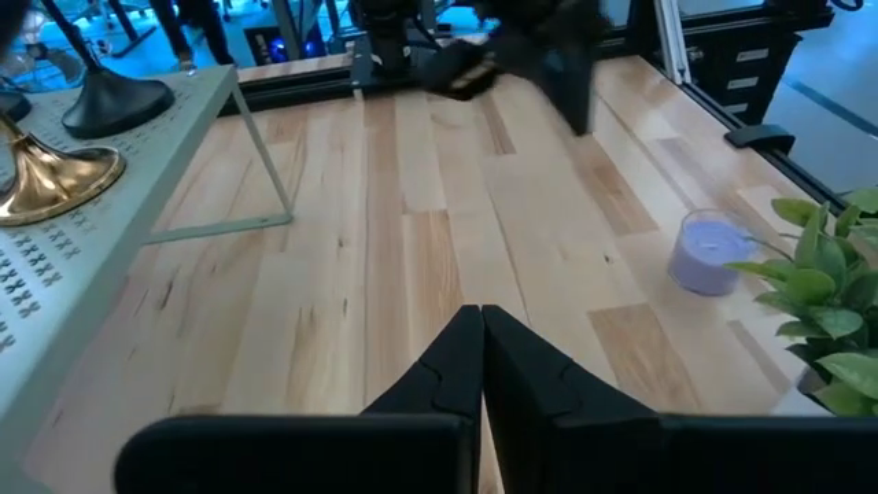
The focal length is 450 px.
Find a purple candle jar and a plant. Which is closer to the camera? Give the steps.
Purple candle jar: pixel (715, 244), depth ≈ 31.5 cm
Plant: pixel (821, 279), depth ≈ 17.9 cm
Depths: 17.9 < 31.5
Closer to the camera: plant
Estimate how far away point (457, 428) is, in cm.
3.5
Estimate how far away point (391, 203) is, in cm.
45.3
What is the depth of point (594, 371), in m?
0.291
